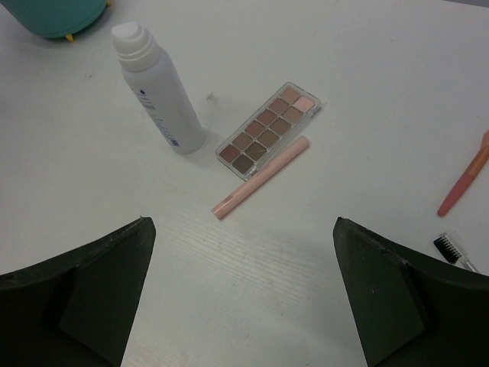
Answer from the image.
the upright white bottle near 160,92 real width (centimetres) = 4
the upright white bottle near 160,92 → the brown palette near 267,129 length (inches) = 5
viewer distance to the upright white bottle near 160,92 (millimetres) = 261
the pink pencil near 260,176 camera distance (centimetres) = 32
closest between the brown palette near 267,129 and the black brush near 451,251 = black brush
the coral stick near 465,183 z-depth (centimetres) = 29
